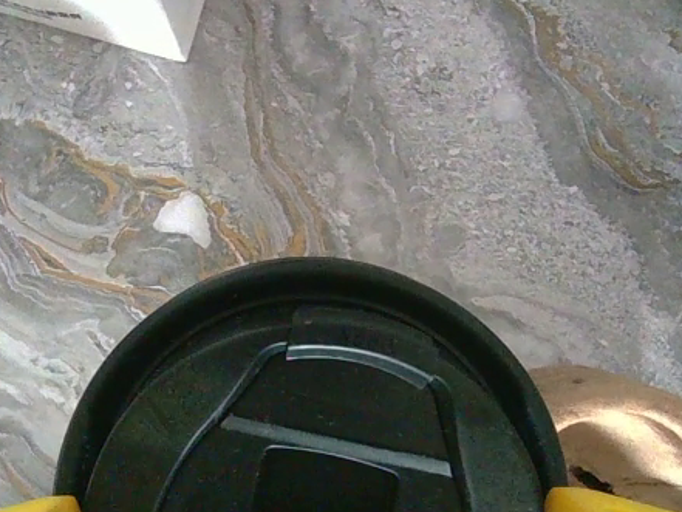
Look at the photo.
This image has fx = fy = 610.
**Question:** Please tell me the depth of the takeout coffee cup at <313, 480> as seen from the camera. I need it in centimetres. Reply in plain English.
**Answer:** 8.6 centimeters, roughly.

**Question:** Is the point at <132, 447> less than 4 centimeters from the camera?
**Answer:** No

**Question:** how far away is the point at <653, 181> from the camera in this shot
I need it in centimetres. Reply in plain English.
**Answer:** 23.6 centimeters.

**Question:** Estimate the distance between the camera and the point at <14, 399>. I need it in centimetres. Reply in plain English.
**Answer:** Roughly 20.7 centimeters from the viewpoint.

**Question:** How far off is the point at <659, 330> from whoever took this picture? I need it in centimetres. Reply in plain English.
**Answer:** 23.0 centimeters or so.

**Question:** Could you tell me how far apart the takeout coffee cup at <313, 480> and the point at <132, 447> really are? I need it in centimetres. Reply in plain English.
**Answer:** That's roughly 2.7 centimeters.

